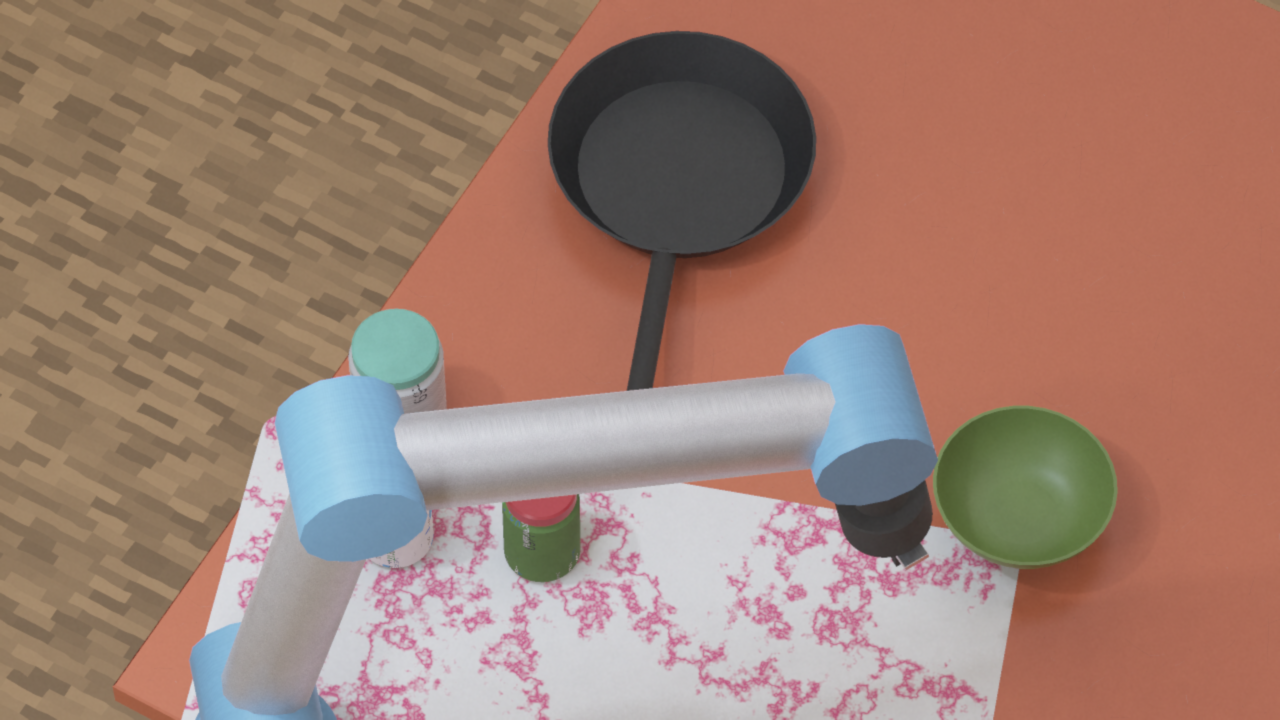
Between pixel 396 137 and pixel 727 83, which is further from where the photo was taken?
pixel 396 137

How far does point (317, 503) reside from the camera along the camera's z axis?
3414 mm

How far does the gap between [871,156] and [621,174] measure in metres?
0.226

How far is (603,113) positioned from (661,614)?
1.688 feet

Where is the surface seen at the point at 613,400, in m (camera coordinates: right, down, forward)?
(-0.020, 0.031, 3.507)

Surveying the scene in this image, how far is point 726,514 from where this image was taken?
156.27 inches

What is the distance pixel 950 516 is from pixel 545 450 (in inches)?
22.71

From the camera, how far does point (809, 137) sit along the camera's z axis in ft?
13.536

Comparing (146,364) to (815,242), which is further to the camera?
(146,364)

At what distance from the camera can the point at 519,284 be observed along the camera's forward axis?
409.1 centimetres

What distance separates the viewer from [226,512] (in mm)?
5036

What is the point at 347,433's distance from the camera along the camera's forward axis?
3.432 metres

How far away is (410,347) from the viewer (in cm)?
389.9

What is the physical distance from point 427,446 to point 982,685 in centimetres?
65.6

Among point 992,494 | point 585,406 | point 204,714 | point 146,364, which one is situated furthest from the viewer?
point 146,364

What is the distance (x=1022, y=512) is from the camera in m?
3.967

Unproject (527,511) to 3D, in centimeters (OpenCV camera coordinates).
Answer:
(-9.4, 12.6, 384.3)
